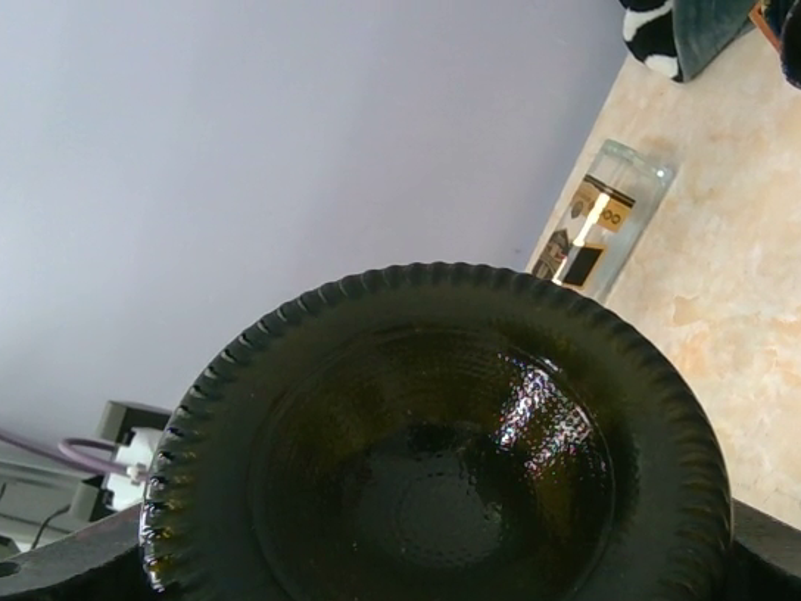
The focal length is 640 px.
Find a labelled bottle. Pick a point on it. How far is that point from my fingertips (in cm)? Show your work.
Where the fingertips would meet: at (450, 445), depth ≈ 14.9 cm
Labelled bottle: at (585, 249), depth ≈ 64.0 cm
Forward = object depth - fingertip depth = 64.0 - 14.9 = 49.1 cm
Right of the fingertips ≈ 12.2 cm
Down from the fingertips ≈ -12.9 cm
Total distance = sqrt(forward^2 + right^2 + down^2) = sqrt(49.1^2 + 12.2^2 + (-12.9)^2) = 52.2 cm
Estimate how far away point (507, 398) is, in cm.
9.0
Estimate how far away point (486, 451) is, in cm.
9.2
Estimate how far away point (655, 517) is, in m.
0.07
